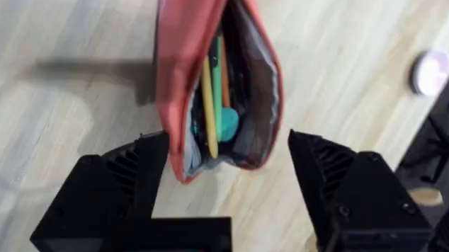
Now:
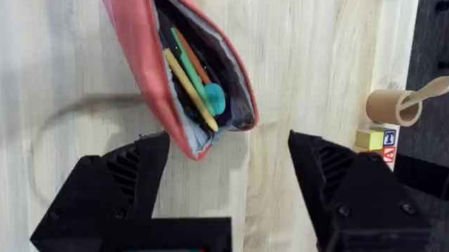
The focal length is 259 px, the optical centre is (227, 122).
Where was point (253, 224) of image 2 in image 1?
out of view
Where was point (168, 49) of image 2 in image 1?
[207, 56]
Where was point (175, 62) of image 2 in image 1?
[208, 73]
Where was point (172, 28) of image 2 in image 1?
[219, 37]
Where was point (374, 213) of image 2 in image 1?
on the gripper
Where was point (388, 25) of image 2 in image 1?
[397, 121]
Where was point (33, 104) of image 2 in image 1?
[28, 44]
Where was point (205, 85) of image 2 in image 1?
[223, 106]
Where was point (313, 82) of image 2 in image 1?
hidden
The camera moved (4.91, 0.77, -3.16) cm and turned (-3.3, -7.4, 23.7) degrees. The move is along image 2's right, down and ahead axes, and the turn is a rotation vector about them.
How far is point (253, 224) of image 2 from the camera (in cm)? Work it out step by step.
Match in image 1: out of view, so can't triangulate
Estimated depth ≈ 41.5 cm
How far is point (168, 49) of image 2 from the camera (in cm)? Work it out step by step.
Match in image 1: (207, 56)
Lens distortion: small
With the camera's turn undone = (207, 56) rotated by (3.3, 7.4, -23.7) degrees = (211, 48)
Parallax in x = 211 − 168 = 43 px
Pixels from centre = 211 − 227 = -16 px
Depth = (focal length × move right − pixels from centre × move ahead) ÷ parallax = (259 × 4.91 − (-16) × (-3.16)) ÷ 43 = (1271.69 − 50.56) ÷ 43 = 1221.13 ÷ 43 = 28.4 cm
